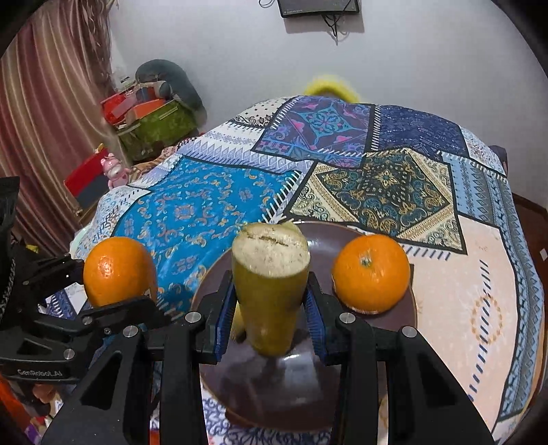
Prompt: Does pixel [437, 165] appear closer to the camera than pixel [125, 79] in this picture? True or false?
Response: true

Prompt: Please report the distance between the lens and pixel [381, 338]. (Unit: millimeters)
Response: 64

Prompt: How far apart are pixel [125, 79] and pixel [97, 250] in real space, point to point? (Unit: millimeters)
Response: 1956

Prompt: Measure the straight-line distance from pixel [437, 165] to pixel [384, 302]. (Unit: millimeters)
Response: 277

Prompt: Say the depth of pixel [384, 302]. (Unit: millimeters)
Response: 130

